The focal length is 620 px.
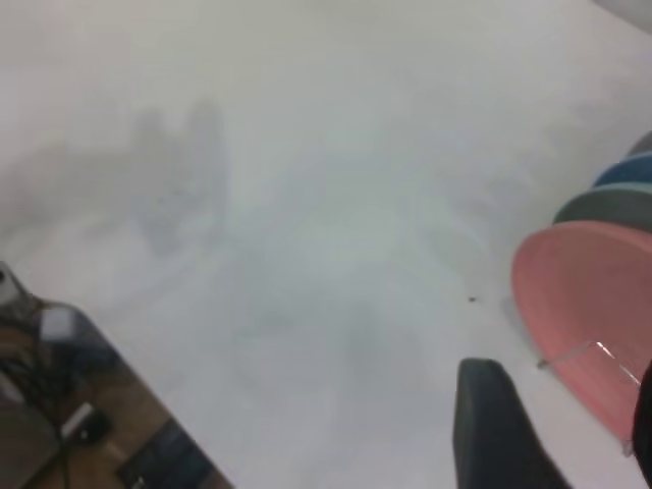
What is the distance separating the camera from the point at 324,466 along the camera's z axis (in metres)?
0.480

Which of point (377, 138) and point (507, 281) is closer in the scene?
point (507, 281)

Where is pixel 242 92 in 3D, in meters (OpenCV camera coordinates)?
(-0.082, -0.166, 0.655)

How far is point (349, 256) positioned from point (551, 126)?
0.755 feet

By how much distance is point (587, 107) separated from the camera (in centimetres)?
59.5

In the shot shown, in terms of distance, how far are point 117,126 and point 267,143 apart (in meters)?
0.164

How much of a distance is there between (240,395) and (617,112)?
43.3 centimetres

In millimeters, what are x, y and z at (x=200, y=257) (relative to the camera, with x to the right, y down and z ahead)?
(-112, 7, 574)

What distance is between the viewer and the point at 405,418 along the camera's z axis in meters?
0.489

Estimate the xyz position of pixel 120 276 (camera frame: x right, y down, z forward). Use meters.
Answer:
(-0.184, 0.025, 0.574)

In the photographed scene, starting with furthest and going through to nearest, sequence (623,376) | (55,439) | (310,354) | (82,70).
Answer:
(55,439) → (82,70) → (310,354) → (623,376)

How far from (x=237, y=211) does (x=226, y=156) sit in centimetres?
6.6

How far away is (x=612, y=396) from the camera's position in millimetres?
463

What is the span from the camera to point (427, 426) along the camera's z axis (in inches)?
19.07

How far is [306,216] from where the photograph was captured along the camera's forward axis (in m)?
0.579

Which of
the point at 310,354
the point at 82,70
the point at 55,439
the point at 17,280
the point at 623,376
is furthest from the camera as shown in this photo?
the point at 55,439

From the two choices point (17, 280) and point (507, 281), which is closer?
point (507, 281)

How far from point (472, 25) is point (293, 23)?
19.2 centimetres

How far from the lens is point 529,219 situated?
1.807ft

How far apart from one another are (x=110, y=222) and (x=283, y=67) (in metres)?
0.242

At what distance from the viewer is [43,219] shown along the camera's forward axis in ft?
2.009

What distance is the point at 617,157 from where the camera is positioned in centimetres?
56.7

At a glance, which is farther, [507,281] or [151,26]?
[151,26]
